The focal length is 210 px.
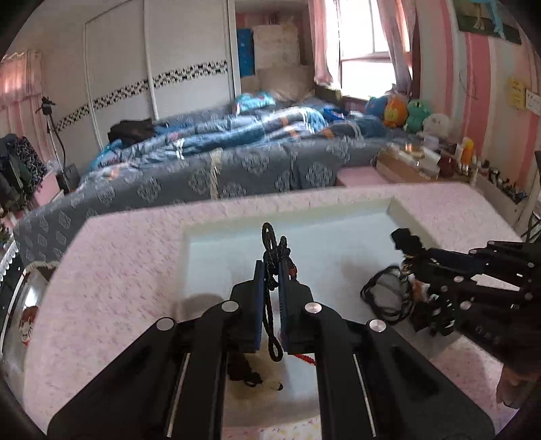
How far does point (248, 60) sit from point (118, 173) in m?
2.04

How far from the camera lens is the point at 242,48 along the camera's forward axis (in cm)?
192.9

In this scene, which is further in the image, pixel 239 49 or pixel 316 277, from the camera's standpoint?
pixel 239 49

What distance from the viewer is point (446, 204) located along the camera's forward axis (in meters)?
0.33

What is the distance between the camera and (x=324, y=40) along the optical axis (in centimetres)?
140.2

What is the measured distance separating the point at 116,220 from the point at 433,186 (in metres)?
0.72

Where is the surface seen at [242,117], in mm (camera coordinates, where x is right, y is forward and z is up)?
(-202, 1365, 697)

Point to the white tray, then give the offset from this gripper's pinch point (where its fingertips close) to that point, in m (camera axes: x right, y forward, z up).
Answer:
[338, 244], offset (0.092, 0.141, -0.003)

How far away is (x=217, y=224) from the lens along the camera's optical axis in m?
0.28

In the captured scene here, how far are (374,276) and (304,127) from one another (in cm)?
113.8

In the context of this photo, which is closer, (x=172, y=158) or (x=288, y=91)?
(x=172, y=158)

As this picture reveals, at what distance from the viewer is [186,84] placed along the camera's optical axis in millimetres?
1931

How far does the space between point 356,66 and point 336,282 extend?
7.141ft

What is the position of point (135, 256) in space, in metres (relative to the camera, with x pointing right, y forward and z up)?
(-0.204, 0.264, -0.060)

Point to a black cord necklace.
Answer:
[271,250]

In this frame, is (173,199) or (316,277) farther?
(173,199)

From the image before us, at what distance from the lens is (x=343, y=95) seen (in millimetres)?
1625

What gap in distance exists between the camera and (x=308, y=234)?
288 millimetres

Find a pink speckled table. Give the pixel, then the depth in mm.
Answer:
[128,271], 240 mm

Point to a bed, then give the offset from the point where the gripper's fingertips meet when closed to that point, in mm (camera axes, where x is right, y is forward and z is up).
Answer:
(220, 162), offset (-153, 481, 196)

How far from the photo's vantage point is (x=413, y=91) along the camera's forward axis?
0.87 m
